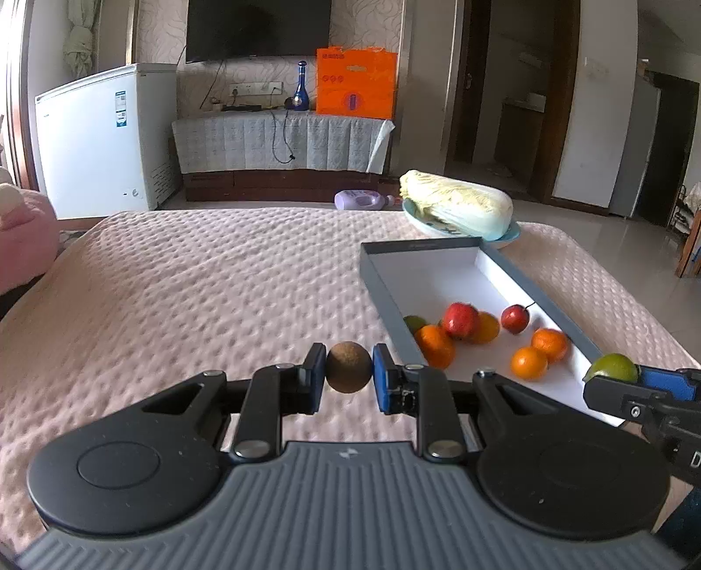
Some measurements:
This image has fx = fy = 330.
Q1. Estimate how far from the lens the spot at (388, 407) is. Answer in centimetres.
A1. 10.2 centimetres or so.

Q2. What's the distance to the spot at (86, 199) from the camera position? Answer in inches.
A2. 56.2 inches or so.

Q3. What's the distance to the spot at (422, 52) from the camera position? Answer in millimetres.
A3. About 1711 millimetres.

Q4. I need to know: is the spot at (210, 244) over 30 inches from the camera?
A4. Nope

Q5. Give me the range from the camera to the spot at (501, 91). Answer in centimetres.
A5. 283.7 centimetres, roughly.

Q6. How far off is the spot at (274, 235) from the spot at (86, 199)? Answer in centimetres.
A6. It comes to 178.1 centimetres.

